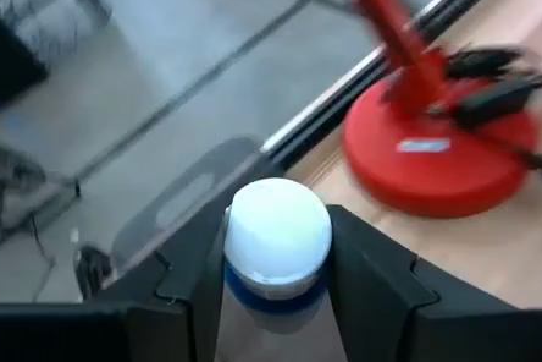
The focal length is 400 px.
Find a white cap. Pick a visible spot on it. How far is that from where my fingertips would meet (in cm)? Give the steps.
Where the fingertips would meet: at (273, 230), depth ~ 11.0 cm
White cap: at (278, 231), depth ~ 9.3 cm
Ahead = object depth - fingertip depth = 9.3 - 11.0 = -1.7 cm
Right of the fingertips ~ 0.0 cm
Down from the fingertips ~ -0.2 cm
Straight-line distance = sqrt(ahead**2 + right**2 + down**2) = sqrt((-1.7)**2 + 0.0**2 + (-0.2)**2) = 1.7 cm
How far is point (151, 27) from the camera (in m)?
2.45
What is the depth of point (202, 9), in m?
2.37
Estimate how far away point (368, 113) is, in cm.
35.1
